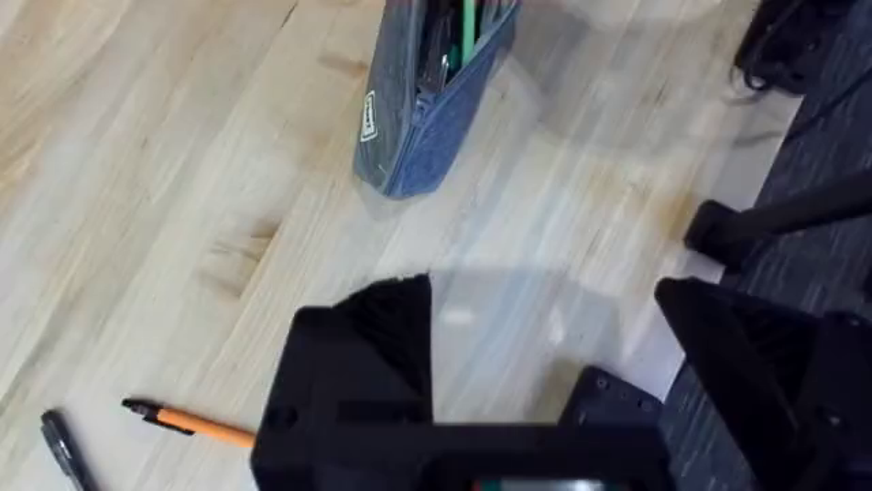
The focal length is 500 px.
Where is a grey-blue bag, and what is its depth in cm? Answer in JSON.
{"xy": [416, 122], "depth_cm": 35.0}
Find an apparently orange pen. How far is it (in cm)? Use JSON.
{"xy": [161, 416], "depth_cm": 41.1}
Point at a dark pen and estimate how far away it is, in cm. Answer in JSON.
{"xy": [59, 438], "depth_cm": 40.7}
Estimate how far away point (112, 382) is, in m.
0.42
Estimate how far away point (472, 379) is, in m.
0.42
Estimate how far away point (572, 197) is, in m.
0.43
